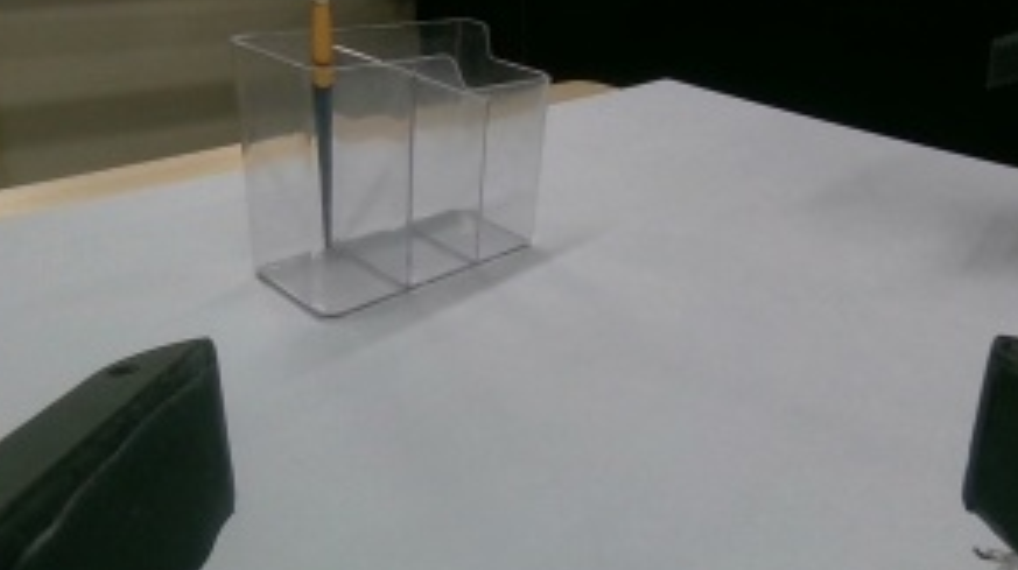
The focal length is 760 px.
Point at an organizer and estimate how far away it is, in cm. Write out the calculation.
Pixel: (414, 208)
Edges: (244, 179), (541, 152)
Apparent size = sqrt((541 - 244)^2 + (179 - 152)^2) = 298 px
True size: about 13.3 cm
Distance from the camera = focal length * true size / apparent size = 760 * 13.3 / 298 = 33.9 cm
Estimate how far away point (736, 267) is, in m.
0.39
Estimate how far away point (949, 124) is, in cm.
107.6
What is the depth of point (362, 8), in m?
1.80
